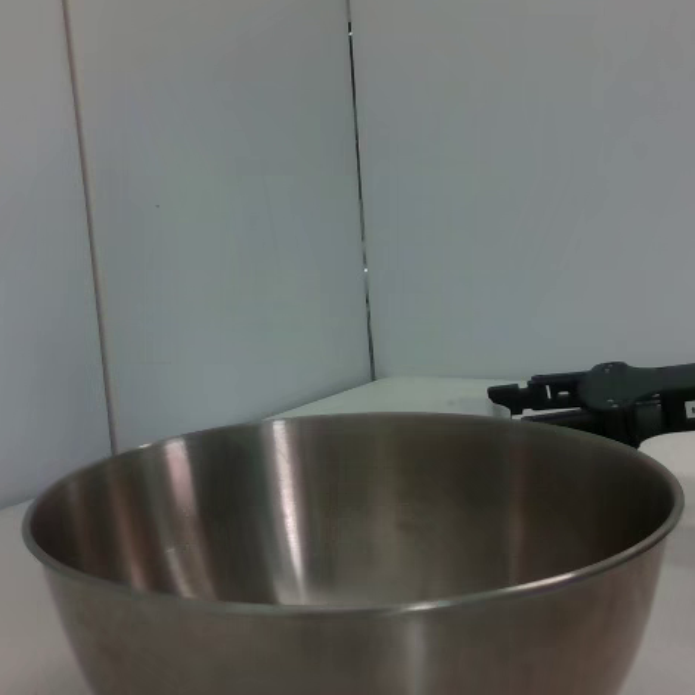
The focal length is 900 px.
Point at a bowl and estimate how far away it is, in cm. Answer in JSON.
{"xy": [357, 564], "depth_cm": 41.0}
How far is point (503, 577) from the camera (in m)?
0.375
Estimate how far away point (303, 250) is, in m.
0.885
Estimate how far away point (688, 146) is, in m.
0.756
